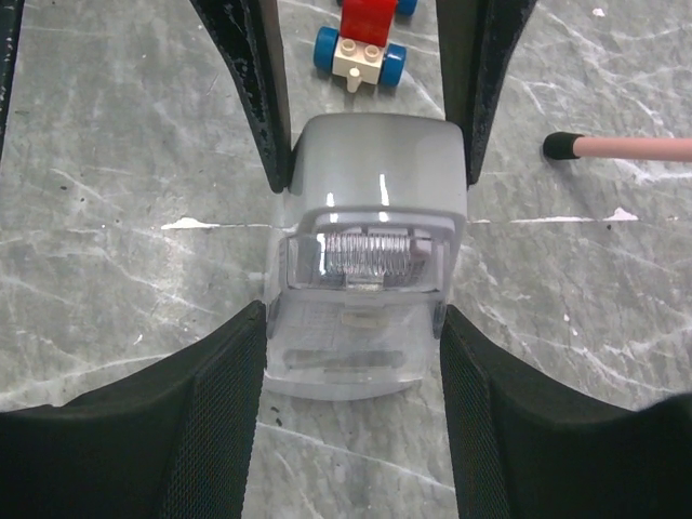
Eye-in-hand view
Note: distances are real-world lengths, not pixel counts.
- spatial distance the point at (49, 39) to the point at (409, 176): 33.7 cm.
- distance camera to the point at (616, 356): 30.1 cm.
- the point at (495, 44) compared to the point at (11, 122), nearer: The point at (495, 44).
